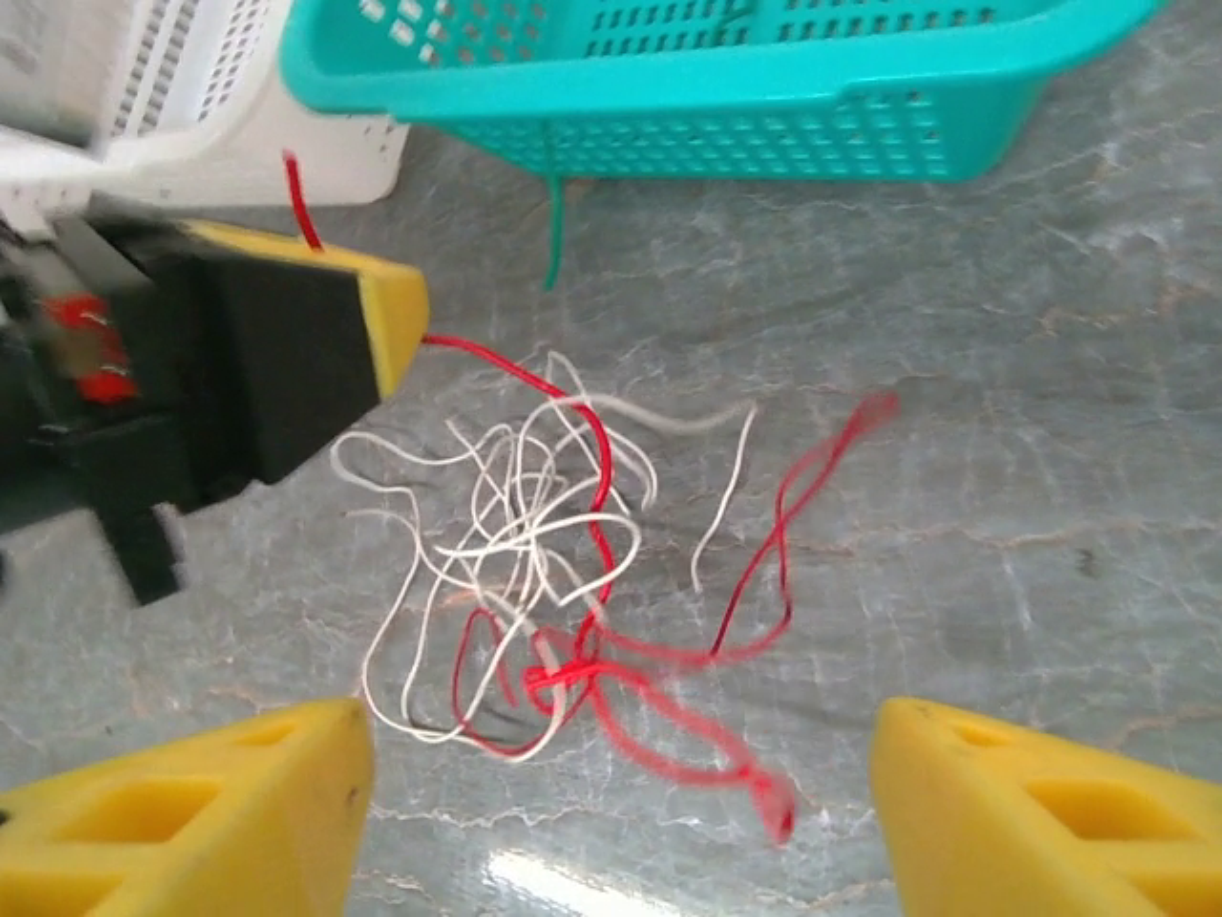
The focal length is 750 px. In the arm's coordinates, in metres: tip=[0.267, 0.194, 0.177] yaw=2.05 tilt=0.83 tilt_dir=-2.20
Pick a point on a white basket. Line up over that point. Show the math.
White basket: at (235, 115)
Going straight down, the gripper lands at: (850, 687)
Error right in the picture ≈ -0.174 m
Error up in the picture ≈ 0.193 m
Picture right, in the arm's axes = (cos(yaw), sin(yaw)) = (cos(2.05), sin(2.05)) = (-0.461, 0.887)
Picture up, in the arm's axes = (-sin(yaw), cos(yaw)) = (-0.887, -0.461)
Move = error right × picture right + error up × picture up = -0.174 × (-0.461, 0.887) + 0.193 × (-0.887, -0.461) = (-0.091, -0.243) m
Target = tip + move = (0.267, 0.194) + (-0.091, -0.243) = (0.176, -0.049) m
Distance to move = √((-0.091)² + (-0.243)²) = 0.259 m
Lined up to begin with (within 0.02 m)? 0.259 ≥ 0.02, so no
